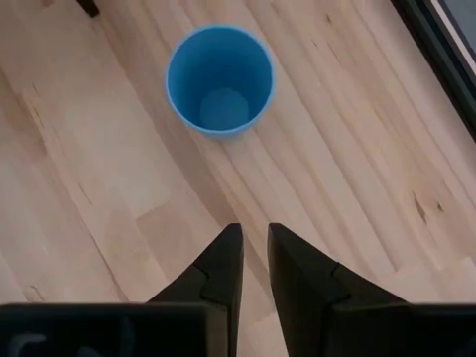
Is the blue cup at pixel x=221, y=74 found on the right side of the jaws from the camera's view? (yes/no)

no

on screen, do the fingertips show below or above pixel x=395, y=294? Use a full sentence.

In the photo, the fingertips are above pixel x=395, y=294.

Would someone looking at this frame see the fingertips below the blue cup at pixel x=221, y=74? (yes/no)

Yes.

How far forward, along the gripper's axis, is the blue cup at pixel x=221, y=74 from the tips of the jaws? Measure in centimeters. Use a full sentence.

Along the gripper's pointing direction, the blue cup at pixel x=221, y=74 lies ahead of the fingertips by 22.3 centimeters.

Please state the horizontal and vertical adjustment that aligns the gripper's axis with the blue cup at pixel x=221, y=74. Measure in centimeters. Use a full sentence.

Aligning the claw with the blue cup at pixel x=221, y=74 in the gripper frame takes 1.7 centimeters left and 4.1 centimeters up.

